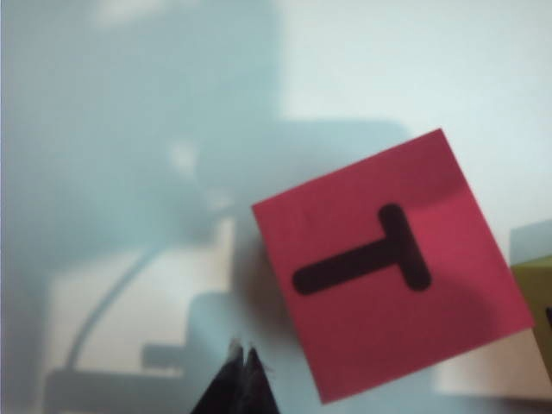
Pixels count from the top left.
### Depth to the spot at pixel (35, 210), please. Answer in m.
0.159

### What is the depth value of the spot at pixel (535, 37) (m)?
0.145

### What distance is the spot at pixel (97, 314) from the camera at (m)?
0.150

### Depth reading at the spot at pixel (132, 26) (m)?
0.165

### Camera-to-spot at pixel (230, 309) range (m)?
0.145

### How long would a straight line from the spot at pixel (343, 138) to the spot at pixel (63, 286) be (m)?
0.123

